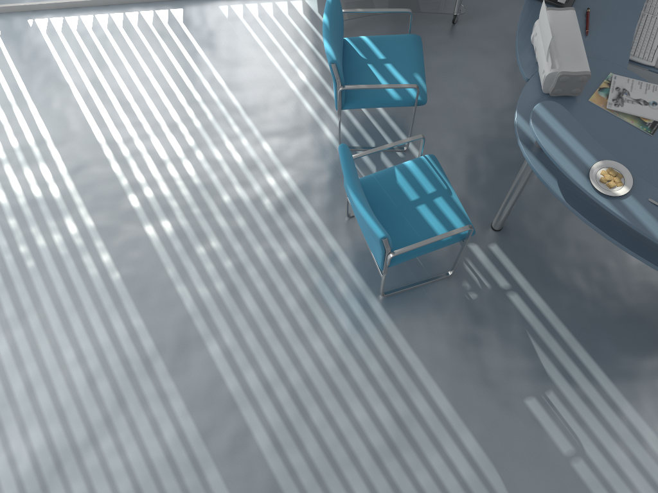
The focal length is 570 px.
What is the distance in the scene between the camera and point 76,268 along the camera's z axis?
3019 mm

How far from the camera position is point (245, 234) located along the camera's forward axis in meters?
3.09

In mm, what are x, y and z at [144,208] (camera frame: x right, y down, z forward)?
(-1023, -212, 3166)

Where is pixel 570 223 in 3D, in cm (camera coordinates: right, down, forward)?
(131, -13, 308)

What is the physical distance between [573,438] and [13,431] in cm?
260

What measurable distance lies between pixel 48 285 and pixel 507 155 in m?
2.61

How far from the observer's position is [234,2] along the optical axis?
3.84 metres

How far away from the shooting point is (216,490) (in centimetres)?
254

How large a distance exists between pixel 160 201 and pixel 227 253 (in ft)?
1.66

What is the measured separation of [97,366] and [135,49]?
206 centimetres

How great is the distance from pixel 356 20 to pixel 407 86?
1.18 metres

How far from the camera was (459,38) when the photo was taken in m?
3.66

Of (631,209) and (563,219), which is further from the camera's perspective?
(563,219)

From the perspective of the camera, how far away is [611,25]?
2674mm

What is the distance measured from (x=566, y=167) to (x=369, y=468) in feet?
5.07

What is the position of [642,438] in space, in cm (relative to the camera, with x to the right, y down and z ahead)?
(143, 88, 261)

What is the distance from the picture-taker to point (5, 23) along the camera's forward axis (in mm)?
3788

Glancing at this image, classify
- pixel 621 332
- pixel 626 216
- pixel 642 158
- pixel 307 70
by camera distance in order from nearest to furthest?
pixel 626 216 → pixel 642 158 → pixel 621 332 → pixel 307 70

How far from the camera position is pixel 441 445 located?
2609 millimetres

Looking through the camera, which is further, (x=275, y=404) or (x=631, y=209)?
(x=275, y=404)

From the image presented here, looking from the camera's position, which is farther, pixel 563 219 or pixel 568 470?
pixel 563 219

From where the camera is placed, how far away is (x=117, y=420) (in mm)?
2680

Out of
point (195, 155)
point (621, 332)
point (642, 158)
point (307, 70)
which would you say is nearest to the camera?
point (642, 158)
